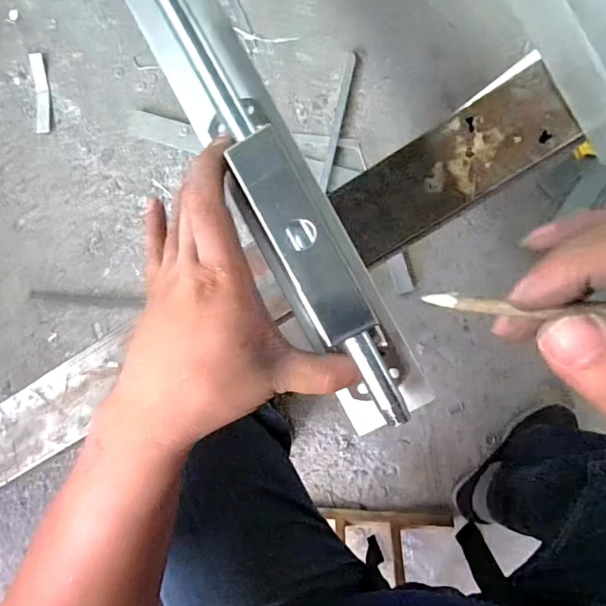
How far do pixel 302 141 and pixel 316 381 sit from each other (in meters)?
0.700

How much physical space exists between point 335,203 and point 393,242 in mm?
66

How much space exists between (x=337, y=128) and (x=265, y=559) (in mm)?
748

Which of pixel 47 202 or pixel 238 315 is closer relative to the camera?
pixel 238 315

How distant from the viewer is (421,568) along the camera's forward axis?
812mm

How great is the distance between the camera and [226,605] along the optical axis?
34.9cm

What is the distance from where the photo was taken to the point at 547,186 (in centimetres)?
80.5

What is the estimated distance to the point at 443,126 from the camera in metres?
0.405

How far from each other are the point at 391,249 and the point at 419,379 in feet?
0.601

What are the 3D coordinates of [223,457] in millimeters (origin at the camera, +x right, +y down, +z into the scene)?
(-76, 147, 384)

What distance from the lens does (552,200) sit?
2.651 feet

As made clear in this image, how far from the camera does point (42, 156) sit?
0.899m

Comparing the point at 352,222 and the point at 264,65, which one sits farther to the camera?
the point at 264,65

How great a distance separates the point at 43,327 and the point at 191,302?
82.5 centimetres

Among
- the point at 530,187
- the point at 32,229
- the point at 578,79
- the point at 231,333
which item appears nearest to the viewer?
the point at 231,333

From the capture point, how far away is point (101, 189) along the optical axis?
896 mm

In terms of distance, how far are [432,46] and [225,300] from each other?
82.8cm

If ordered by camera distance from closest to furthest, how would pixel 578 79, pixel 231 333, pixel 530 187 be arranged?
pixel 231 333 < pixel 578 79 < pixel 530 187

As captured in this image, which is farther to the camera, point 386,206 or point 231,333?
point 386,206

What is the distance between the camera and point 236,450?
0.392 meters

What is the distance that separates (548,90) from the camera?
1.306 feet

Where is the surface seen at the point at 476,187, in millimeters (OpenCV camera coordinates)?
(156, -102, 404)

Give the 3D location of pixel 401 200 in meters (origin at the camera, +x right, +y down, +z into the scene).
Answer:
(0.090, -0.093, 0.407)
